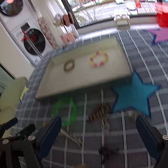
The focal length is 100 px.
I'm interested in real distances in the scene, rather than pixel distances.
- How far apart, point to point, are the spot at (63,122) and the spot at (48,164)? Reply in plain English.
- About 12.1 cm, straight-line.
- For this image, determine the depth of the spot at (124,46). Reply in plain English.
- I'd estimate 33.1 cm.
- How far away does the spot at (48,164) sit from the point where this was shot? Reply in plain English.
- The spot at (48,164) sits about 18.4 cm away.
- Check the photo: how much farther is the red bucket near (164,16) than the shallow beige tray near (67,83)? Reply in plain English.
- Roughly 67.2 cm.
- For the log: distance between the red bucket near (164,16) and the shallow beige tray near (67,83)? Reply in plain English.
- ~184.3 cm
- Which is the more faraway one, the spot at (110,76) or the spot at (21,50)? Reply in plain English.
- the spot at (21,50)
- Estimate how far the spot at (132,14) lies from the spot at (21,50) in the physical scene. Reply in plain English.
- It comes to 199.2 cm.
